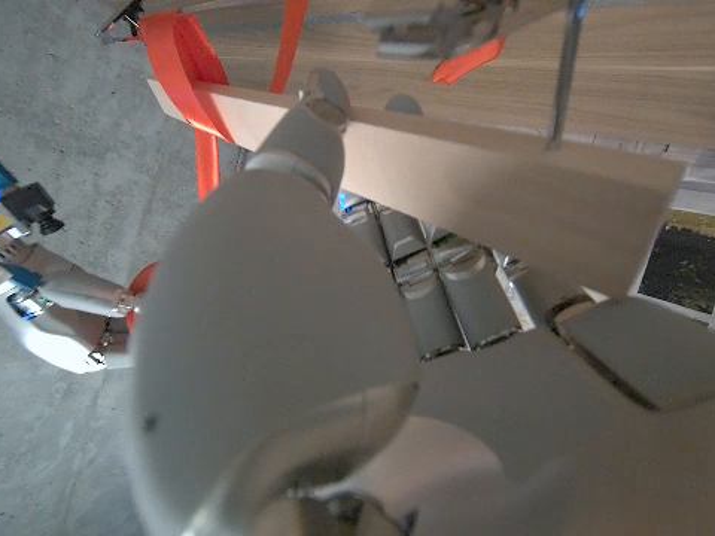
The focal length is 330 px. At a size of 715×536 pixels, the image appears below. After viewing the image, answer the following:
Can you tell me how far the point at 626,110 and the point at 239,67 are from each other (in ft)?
2.57

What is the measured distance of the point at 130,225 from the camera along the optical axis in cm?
91.3

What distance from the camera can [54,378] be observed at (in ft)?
2.90

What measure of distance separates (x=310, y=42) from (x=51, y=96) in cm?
57.7

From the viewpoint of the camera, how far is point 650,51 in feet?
1.06

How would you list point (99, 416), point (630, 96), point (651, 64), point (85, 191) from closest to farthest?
point (651, 64)
point (630, 96)
point (85, 191)
point (99, 416)

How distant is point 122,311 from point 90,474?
0.96 m

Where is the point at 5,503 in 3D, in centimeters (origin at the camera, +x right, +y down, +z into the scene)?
(-87.7, 54.5, 87.9)

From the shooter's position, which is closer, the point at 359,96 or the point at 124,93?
the point at 359,96

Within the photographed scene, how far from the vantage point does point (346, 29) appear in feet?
1.62

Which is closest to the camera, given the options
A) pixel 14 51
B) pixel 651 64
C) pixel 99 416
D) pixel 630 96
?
pixel 651 64

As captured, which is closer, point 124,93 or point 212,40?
point 212,40

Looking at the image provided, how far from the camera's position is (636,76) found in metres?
0.36

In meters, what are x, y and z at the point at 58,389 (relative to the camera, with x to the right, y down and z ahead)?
(-0.761, 0.288, 0.897)

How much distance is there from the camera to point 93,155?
814 millimetres

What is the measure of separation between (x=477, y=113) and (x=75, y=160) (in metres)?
0.87

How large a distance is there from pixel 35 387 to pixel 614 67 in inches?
50.20

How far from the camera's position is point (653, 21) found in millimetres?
292

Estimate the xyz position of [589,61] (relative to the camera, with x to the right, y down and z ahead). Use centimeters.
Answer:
(26.4, -21.5, 36.6)

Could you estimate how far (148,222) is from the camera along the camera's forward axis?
0.94 m

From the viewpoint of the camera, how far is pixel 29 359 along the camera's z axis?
2.736ft

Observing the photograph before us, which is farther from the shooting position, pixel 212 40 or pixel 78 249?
pixel 78 249

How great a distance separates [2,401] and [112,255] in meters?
0.38
